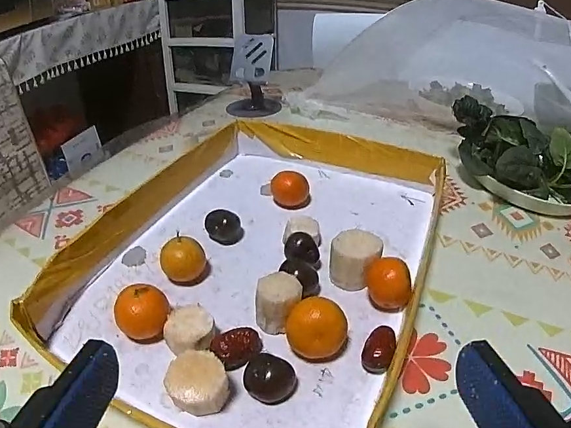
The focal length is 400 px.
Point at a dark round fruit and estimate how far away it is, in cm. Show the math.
Pixel: (271, 380)
Edges: (245, 367), (293, 391)
Span in the image = √((293 - 245)² + (391 - 367)²) = 54 px
Actual span ≈ 2.8 cm
Depth = focal length · actual span / span in the image = 400 · 2.8 / 54 = 20.7 cm
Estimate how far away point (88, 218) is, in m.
0.355
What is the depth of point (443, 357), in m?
0.231
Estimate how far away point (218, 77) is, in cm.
149.9
